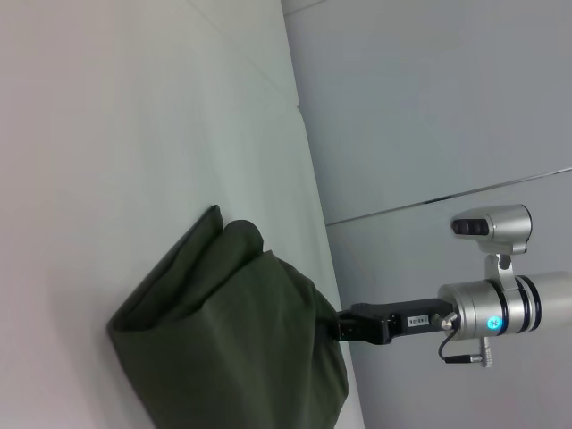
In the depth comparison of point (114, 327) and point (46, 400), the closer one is point (46, 400).
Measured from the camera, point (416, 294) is 865 mm away.
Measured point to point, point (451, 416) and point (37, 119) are 747 mm apart.
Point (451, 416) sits 833 mm from the camera.
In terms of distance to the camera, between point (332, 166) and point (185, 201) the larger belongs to point (332, 166).
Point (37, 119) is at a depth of 308 mm.
